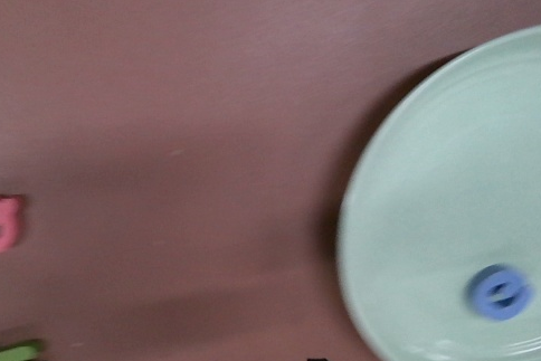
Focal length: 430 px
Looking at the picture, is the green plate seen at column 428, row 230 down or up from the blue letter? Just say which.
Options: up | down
up
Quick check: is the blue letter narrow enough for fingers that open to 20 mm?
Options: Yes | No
No
